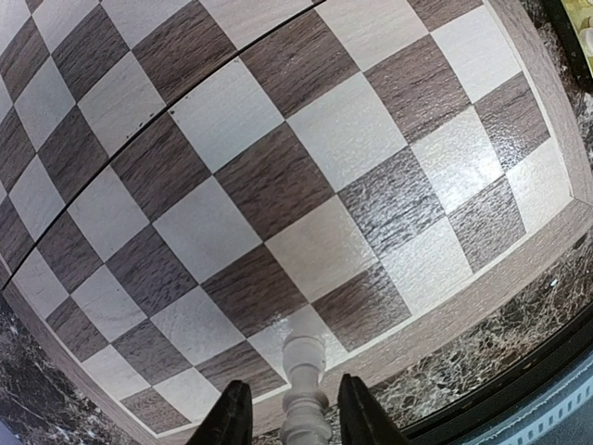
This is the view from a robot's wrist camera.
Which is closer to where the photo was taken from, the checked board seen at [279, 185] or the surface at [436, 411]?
the checked board seen at [279, 185]
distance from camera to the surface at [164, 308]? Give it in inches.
4.7 inches
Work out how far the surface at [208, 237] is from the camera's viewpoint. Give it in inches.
4.4 inches
